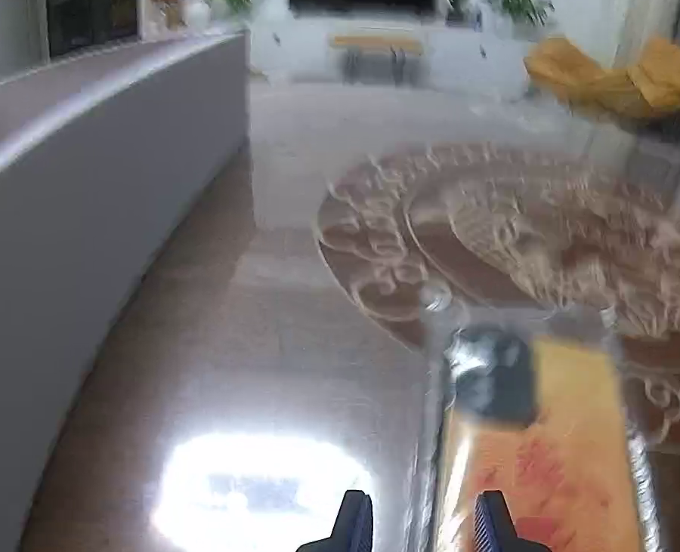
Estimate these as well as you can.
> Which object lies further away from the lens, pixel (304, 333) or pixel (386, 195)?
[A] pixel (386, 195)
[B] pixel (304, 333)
A
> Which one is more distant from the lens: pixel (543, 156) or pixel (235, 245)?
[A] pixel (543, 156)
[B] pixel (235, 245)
A
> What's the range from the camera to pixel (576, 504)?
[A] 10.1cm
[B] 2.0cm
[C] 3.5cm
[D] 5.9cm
A
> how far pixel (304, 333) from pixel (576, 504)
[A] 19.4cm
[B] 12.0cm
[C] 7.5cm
B
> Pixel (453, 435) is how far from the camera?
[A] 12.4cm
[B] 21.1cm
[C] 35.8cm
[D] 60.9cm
A
